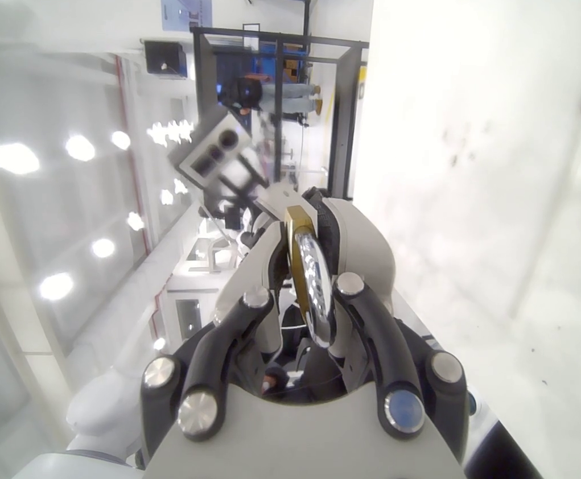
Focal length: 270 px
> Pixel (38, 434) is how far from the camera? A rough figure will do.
Measured from the camera, pixel (38, 434) is 4.2 metres away.
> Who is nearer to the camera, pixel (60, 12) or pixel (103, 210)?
When pixel (60, 12) and pixel (103, 210) are compared by distance to the camera, the closer is pixel (60, 12).
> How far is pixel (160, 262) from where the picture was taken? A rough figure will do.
From the lens, pixel (160, 262) is about 5.7 metres away.
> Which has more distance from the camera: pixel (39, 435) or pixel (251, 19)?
Comparing how far pixel (251, 19) and pixel (39, 435) are from the camera, the farther is pixel (39, 435).
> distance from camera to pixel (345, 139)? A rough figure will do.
The distance from the camera to pixel (345, 139) is 1.3 metres.
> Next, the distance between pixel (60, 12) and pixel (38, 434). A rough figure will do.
Pixel (60, 12) and pixel (38, 434) sit about 6.0 metres from each other.
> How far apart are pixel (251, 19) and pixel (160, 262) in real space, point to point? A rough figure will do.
The distance separating pixel (251, 19) and pixel (160, 262) is roughly 4.6 metres.
